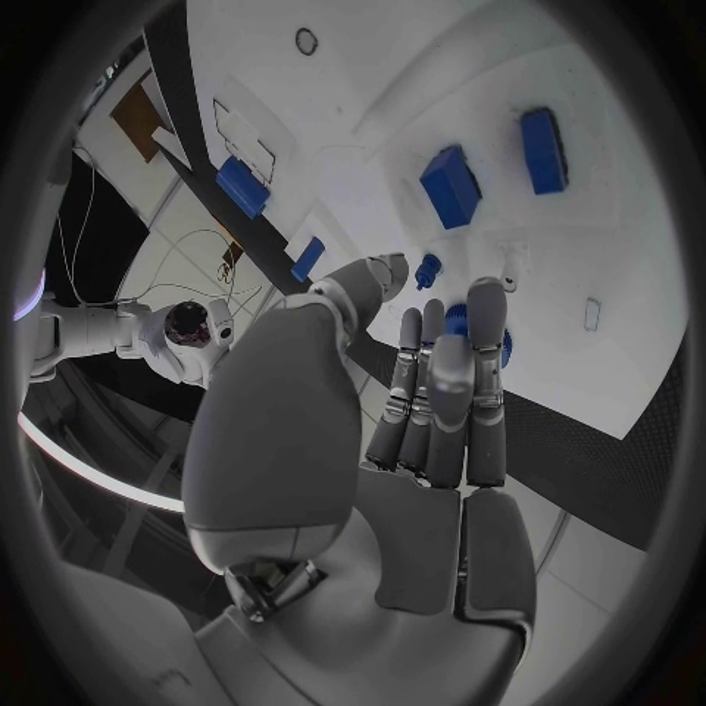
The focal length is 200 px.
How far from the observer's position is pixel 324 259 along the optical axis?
211 mm

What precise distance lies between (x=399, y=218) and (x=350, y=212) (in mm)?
47

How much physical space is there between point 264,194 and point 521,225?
230 millimetres

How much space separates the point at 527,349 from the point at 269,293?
5.870 feet

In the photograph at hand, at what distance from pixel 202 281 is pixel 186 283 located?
121 mm

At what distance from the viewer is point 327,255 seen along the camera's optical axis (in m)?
0.20

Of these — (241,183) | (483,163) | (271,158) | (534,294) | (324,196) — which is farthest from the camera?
(241,183)

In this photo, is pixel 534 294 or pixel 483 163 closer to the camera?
pixel 483 163

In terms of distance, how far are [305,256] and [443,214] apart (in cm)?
14.2

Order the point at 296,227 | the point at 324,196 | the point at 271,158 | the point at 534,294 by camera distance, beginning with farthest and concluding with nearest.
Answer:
the point at 296,227 > the point at 324,196 > the point at 271,158 > the point at 534,294

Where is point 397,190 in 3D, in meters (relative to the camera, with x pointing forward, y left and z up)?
(0.093, -0.022, 0.070)

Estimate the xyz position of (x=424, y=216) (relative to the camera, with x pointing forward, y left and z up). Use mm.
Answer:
(96, -37, 59)

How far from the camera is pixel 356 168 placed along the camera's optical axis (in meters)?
0.10

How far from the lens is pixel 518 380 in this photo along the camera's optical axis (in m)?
0.15

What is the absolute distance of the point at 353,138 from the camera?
3.38 inches

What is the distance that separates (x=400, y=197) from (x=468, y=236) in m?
0.04

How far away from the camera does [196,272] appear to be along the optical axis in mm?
1091

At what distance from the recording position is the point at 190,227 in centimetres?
96.8

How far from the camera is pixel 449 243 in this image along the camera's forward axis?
0.11m

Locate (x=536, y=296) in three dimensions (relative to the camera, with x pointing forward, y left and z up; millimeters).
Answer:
(84, -100, 26)

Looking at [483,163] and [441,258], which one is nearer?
[483,163]

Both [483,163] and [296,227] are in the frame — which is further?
[296,227]

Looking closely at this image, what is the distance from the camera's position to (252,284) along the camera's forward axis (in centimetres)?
146.1
